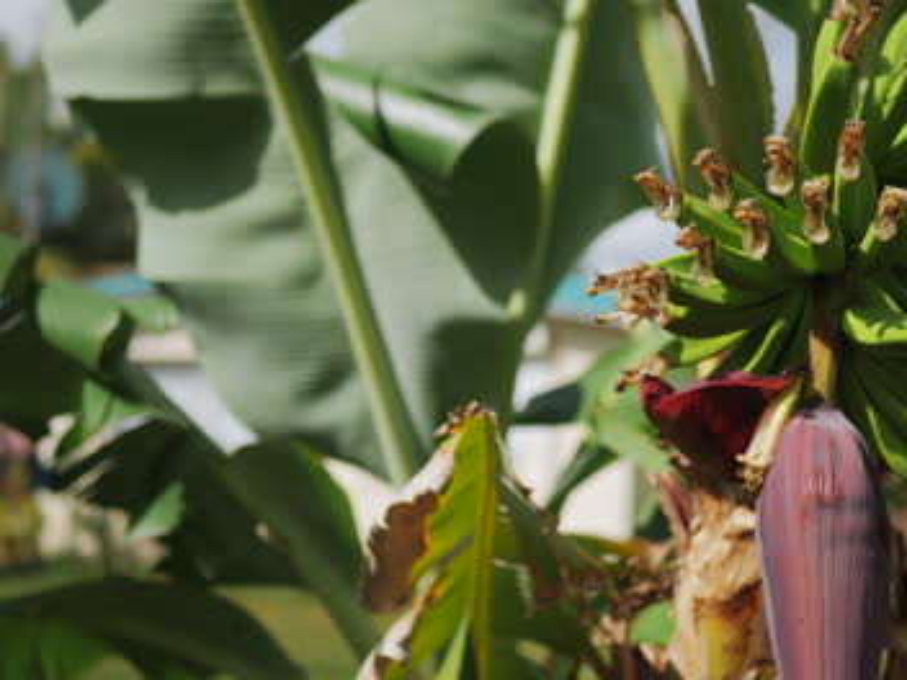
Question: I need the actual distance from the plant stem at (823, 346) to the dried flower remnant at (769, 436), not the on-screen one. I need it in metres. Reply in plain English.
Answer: I'd say 0.09 m.

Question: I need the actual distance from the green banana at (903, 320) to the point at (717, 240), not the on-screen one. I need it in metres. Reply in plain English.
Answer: I'd say 0.14 m.

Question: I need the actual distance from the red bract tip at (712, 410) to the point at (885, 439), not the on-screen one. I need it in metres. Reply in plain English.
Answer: I'd say 0.13 m.

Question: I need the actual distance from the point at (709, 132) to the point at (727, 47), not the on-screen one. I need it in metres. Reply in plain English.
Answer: I'd say 0.07 m.

